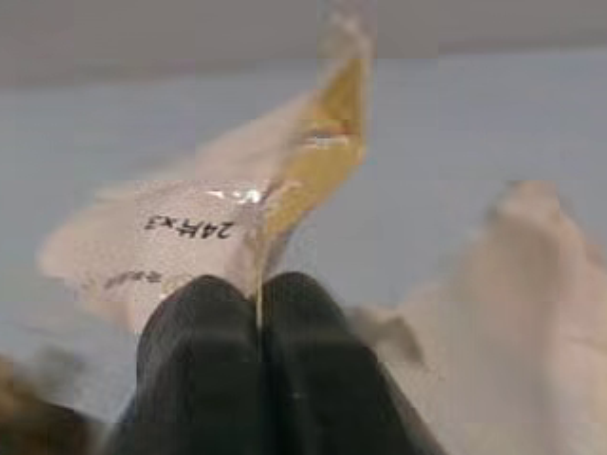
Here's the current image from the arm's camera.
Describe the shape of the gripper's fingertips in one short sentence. The fingertips are rounded.
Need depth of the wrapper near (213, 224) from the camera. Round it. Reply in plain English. It's roughly 5 inches from the lens.
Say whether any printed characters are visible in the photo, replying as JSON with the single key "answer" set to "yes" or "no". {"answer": "yes"}
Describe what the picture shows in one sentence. Two dark gripper fingers pinch a piece of pale and yellow packaging with black printing over a light bluish-grey surface, with another crumpled pale item to the right.
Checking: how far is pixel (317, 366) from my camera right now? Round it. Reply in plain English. The depth is 3 inches.
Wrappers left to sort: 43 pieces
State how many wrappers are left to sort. 43 pieces
